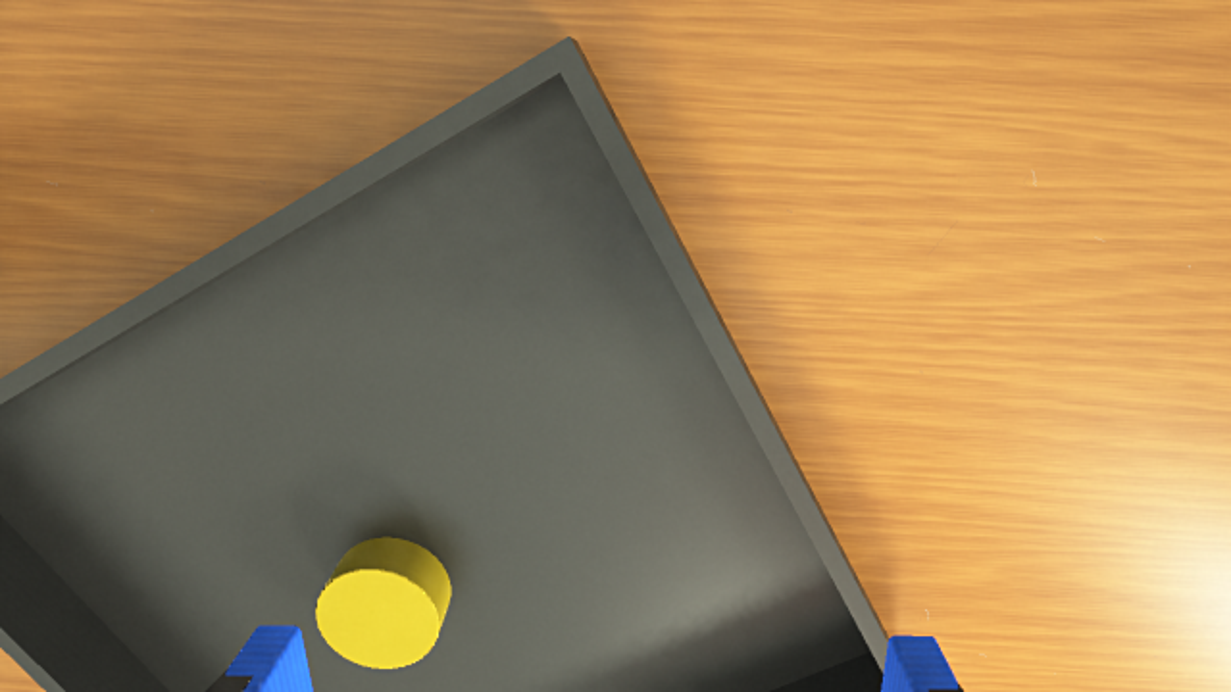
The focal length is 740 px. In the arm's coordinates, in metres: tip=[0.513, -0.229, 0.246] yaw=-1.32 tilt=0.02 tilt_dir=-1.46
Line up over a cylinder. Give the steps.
Cylinder: pixel (383, 604)
Where the gripper would land: (612, 352)
Offset right in the image ≈ -0.094 m
Offset up in the image ≈ -0.101 m
Image right, in the arm's axes = (cos(yaw), sin(yaw)) = (cos(-1.32), sin(-1.32)) = (0.248, -0.969)
Image up, in the arm's axes = (-sin(yaw), cos(yaw)) = (0.969, 0.248)
Move = offset right × image right + offset up × image up = -0.094 × (0.248, -0.969) + (-0.101) × (0.969, 0.248) = (-0.121, 0.066) m
New position = tip + move = (0.513, -0.229) + (-0.121, 0.066) = (0.392, -0.163) m
Length of the move = √((-0.121)² + 0.066²) = 0.138 m
Lined up already (within 0.02 m)? 0.138 ≥ 0.02, so no
